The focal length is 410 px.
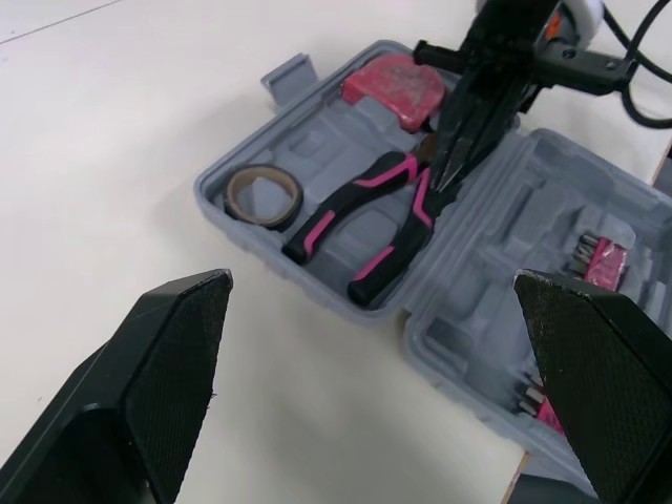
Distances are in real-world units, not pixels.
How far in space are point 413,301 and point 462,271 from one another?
1.63 inches

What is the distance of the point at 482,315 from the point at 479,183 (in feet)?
0.28

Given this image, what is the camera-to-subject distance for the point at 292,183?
22.9cm

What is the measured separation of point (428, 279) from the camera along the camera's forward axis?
205 millimetres

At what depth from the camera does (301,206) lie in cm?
22.8

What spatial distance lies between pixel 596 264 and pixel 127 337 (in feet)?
0.81

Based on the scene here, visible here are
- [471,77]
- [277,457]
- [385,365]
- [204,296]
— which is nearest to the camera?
[204,296]

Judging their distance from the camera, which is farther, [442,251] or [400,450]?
[442,251]

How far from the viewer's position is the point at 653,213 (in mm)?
265

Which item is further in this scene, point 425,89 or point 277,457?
point 425,89

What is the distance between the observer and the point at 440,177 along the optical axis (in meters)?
0.22

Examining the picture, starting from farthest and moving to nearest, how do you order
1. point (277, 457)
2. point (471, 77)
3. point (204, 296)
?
point (471, 77) > point (277, 457) > point (204, 296)

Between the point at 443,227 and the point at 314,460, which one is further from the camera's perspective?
the point at 443,227

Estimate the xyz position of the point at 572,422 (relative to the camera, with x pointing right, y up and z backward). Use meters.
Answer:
(0.046, -0.033, -0.078)

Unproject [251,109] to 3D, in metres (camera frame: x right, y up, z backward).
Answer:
(-0.057, 0.094, -0.277)

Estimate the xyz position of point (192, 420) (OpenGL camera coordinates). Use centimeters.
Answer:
(-2.6, -3.2, -7.5)

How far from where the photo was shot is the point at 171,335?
0.07 meters

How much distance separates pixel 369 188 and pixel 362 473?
14.1cm

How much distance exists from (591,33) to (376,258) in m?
0.16

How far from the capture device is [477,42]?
21.4cm

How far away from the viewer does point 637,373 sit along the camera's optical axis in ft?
0.20

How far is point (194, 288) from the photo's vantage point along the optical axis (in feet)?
0.26
